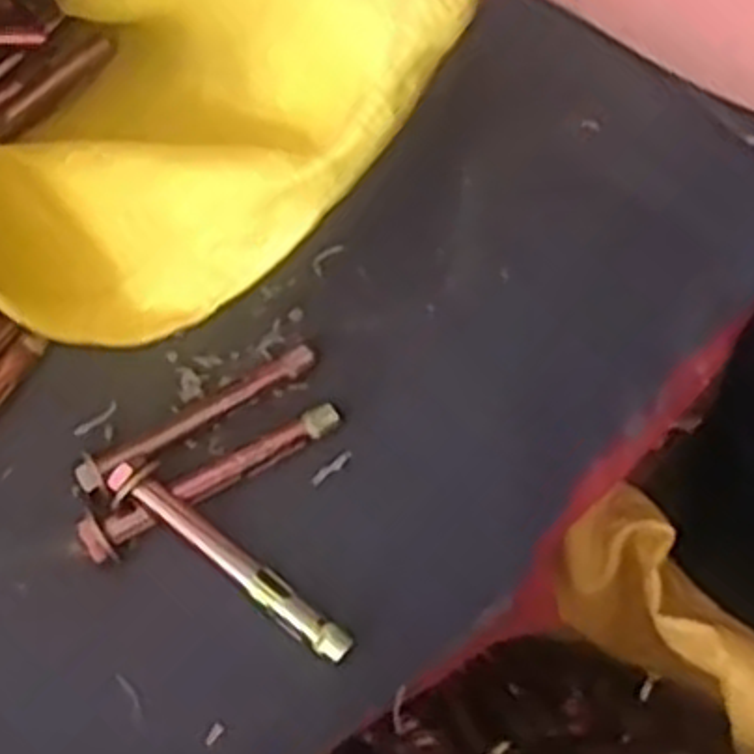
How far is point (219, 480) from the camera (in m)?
0.462
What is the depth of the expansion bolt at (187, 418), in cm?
47.9
